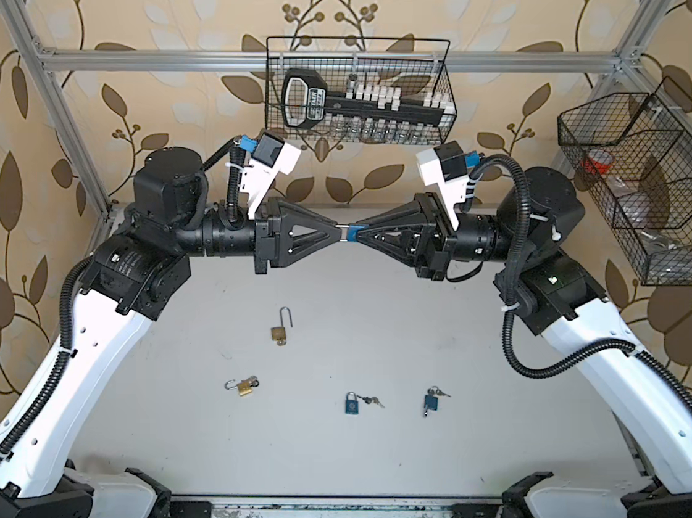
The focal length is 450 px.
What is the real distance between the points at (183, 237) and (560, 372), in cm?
41.3
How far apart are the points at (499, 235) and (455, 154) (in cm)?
11.9
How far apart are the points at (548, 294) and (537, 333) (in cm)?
5.1
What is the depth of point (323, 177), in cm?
120.3
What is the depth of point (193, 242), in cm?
49.2
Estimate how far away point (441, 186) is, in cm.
48.6
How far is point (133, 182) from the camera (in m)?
0.431
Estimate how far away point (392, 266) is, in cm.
54.6
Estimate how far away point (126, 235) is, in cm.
48.3
